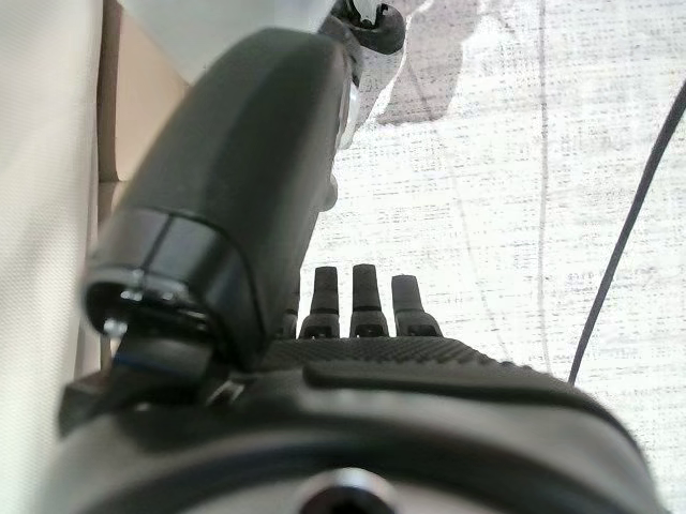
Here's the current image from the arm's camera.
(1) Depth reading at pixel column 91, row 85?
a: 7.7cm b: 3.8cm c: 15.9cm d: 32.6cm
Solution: d
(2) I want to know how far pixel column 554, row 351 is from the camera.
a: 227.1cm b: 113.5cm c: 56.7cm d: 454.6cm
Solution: c
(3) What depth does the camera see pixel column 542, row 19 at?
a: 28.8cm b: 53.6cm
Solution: b
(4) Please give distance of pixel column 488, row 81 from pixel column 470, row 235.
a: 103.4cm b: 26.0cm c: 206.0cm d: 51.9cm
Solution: b
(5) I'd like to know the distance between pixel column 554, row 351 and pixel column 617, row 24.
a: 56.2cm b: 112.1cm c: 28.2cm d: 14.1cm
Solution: a
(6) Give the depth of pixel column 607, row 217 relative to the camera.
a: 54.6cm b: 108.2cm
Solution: a
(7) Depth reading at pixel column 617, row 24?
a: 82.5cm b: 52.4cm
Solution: b
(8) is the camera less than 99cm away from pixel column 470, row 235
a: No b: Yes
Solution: b
